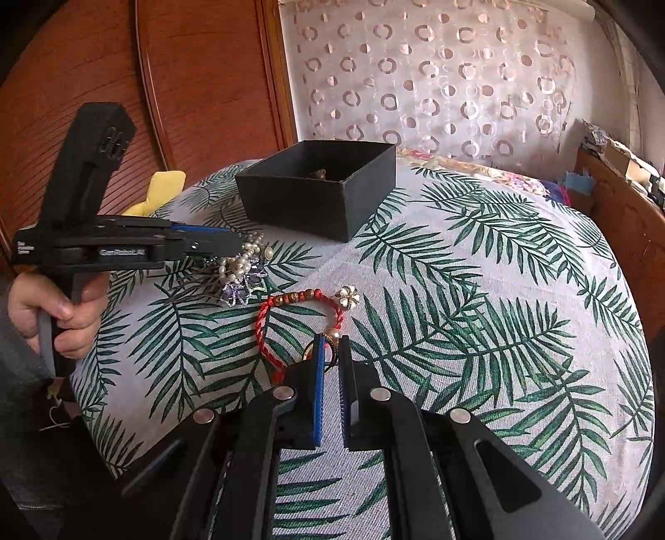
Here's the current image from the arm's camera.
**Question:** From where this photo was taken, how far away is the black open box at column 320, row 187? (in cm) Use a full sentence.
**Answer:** The black open box at column 320, row 187 sits 19.1 cm from the camera.

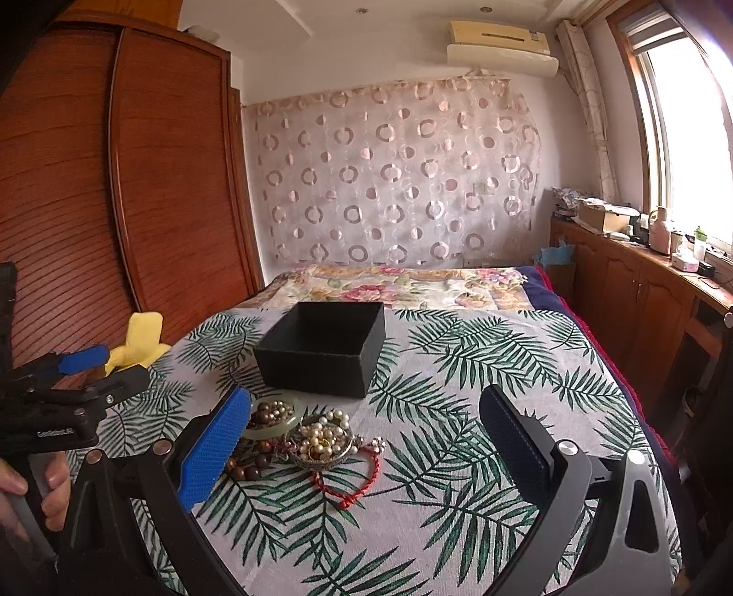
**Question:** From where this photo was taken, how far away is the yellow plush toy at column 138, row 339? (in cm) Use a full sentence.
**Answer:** The yellow plush toy at column 138, row 339 sits 53.3 cm from the camera.

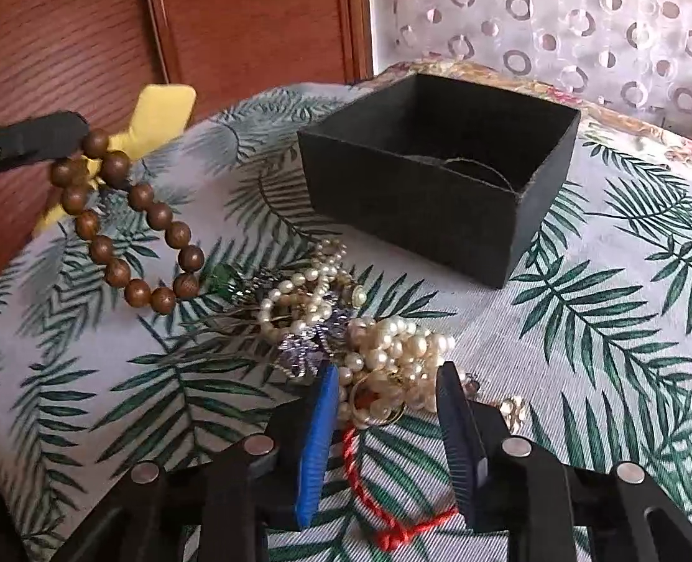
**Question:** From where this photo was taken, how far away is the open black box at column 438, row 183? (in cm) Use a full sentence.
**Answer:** The open black box at column 438, row 183 sits 15.7 cm from the camera.

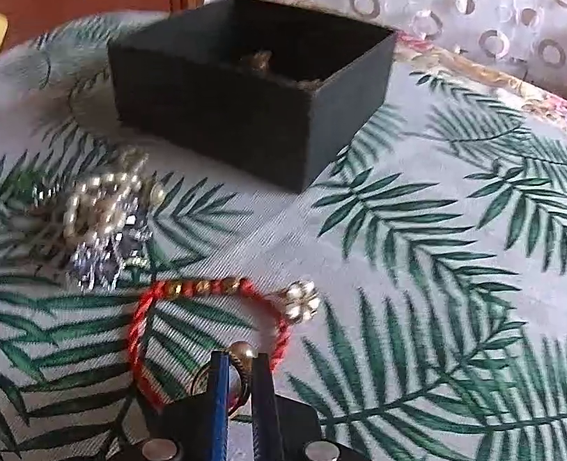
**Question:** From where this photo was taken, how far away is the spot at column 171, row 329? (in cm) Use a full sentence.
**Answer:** The spot at column 171, row 329 sits 14.9 cm from the camera.

